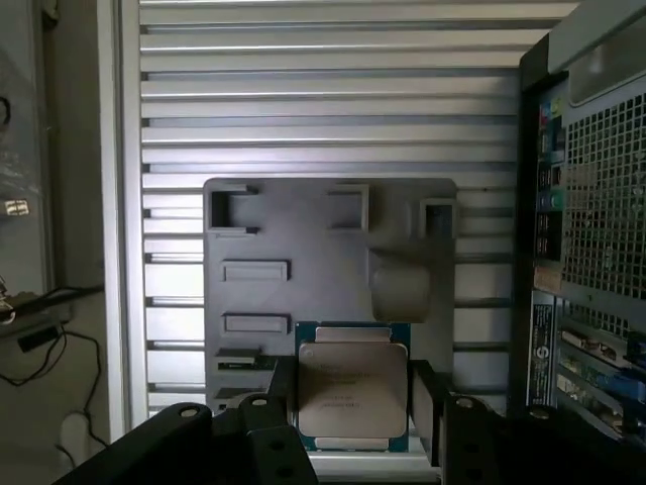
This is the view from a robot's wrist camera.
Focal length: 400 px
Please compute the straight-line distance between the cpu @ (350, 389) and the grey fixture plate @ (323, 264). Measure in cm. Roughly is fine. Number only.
20
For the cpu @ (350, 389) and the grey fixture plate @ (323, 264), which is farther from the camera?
grey fixture plate
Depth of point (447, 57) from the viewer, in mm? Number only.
330
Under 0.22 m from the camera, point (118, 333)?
No
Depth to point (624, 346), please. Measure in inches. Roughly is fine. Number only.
9
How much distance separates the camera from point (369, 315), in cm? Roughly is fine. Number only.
34
